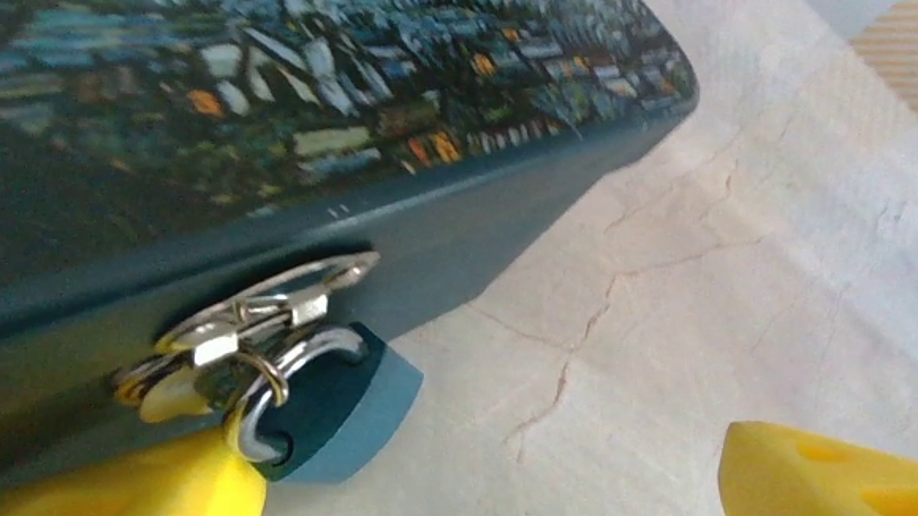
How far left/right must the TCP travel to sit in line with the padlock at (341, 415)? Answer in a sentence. The TCP must translate sideways to align with the padlock at (341, 415), by 2.2 cm to the left.
